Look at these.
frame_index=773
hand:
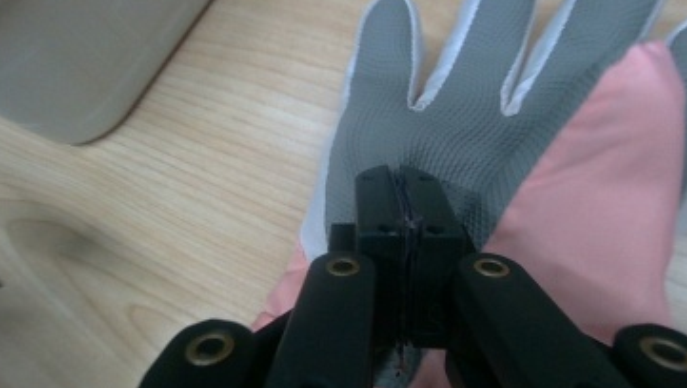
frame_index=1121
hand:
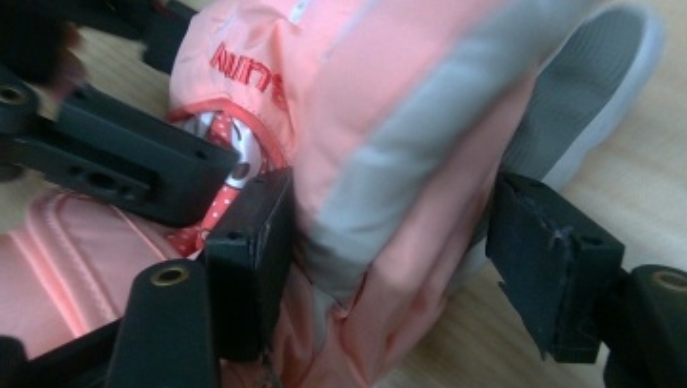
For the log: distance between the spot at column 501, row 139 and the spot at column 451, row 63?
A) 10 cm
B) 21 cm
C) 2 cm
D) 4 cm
C) 2 cm
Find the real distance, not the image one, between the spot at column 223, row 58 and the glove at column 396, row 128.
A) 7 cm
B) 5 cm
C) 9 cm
A) 7 cm
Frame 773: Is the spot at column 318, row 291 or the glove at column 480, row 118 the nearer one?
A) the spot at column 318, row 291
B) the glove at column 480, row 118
A) the spot at column 318, row 291
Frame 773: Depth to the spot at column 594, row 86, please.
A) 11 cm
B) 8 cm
A) 11 cm
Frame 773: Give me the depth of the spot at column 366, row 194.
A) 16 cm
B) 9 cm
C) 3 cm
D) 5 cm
B) 9 cm
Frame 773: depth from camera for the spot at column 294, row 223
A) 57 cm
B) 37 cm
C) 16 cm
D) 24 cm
C) 16 cm
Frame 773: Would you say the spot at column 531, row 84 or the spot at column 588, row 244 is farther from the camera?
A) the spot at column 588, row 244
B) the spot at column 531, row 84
B) the spot at column 531, row 84
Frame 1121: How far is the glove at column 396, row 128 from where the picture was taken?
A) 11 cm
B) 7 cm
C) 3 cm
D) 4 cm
B) 7 cm
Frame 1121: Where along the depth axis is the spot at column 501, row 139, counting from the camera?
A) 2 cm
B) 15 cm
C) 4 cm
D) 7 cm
D) 7 cm
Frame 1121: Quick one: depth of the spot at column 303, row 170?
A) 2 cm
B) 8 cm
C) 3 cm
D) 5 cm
B) 8 cm
